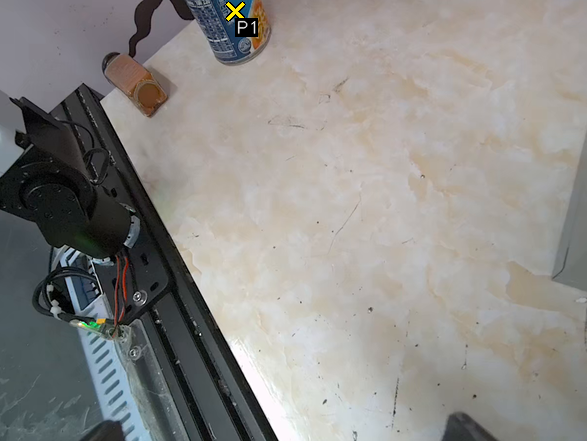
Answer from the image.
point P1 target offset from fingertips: Left by 5.0 cm / up by 14.1 cm / forward by 39.7 cm
